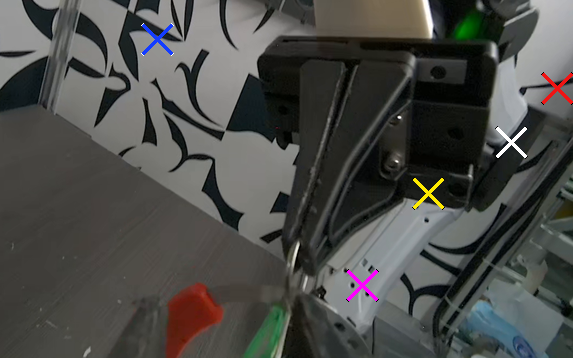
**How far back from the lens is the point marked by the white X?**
I'd estimate 44.9 centimeters.

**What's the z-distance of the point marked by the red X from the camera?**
67.6 centimeters, roughly.

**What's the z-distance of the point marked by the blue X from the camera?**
It's about 76.8 centimeters away.

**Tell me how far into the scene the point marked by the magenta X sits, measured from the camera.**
It's roughly 48.4 centimeters from the lens.

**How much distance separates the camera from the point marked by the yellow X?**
18.5 centimeters.

